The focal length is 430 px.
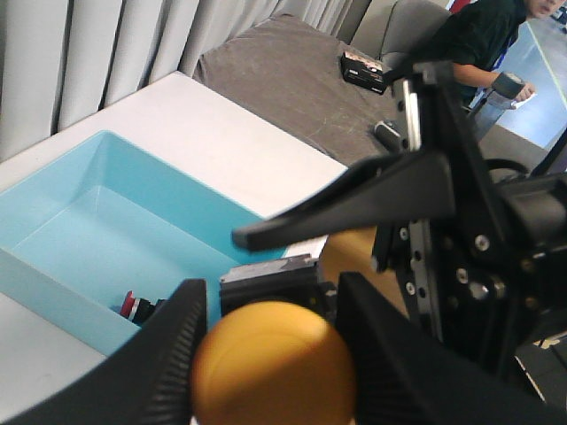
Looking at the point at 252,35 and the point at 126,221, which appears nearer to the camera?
the point at 126,221

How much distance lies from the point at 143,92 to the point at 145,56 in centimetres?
7.5

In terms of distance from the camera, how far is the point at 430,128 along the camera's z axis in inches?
6.80

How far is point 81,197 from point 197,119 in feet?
1.105

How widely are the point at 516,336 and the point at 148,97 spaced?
866 mm

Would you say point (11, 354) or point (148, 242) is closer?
point (11, 354)

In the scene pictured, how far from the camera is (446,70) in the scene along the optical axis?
6.69 inches

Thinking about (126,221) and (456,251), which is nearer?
(456,251)

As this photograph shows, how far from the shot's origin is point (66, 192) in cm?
60.5

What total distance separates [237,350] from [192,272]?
0.554 meters

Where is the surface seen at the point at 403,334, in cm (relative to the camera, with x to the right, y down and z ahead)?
(2.4, 2.8, 8.6)

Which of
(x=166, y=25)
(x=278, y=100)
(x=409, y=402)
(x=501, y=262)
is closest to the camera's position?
(x=409, y=402)

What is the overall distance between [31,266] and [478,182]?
0.439 meters

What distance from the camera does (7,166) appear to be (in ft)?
2.107

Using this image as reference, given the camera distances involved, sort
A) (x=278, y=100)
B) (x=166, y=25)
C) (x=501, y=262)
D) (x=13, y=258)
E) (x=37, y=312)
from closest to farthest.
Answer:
(x=501, y=262) < (x=13, y=258) < (x=37, y=312) < (x=166, y=25) < (x=278, y=100)

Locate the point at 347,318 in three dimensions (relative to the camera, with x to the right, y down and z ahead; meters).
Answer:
(0.016, 0.031, 0.106)

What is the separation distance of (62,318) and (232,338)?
470 mm

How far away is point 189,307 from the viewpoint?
9.6 centimetres

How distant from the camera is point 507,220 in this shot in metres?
0.160

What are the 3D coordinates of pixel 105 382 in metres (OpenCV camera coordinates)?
(-0.028, 0.030, 0.068)

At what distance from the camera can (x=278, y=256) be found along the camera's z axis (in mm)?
618

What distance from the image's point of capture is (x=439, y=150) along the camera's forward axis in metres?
0.171

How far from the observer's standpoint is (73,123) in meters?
0.754
